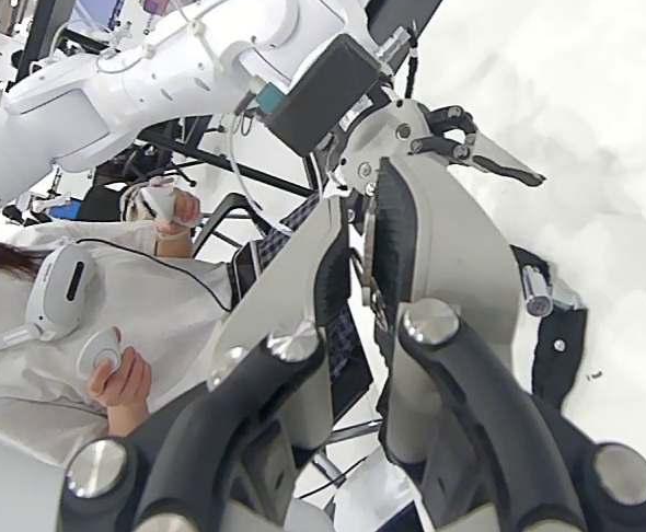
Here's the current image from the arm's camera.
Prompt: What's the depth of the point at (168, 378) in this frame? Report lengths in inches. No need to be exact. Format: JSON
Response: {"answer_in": 37}

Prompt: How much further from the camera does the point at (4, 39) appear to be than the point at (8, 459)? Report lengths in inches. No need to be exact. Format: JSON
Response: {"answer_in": 201}

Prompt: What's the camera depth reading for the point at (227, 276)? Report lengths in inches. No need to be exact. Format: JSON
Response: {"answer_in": 42}

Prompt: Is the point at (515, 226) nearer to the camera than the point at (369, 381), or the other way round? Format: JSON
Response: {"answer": "point at (515, 226)"}

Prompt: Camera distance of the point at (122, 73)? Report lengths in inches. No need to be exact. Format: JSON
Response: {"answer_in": 19}

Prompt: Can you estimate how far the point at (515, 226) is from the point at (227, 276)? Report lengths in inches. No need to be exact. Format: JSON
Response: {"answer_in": 28}

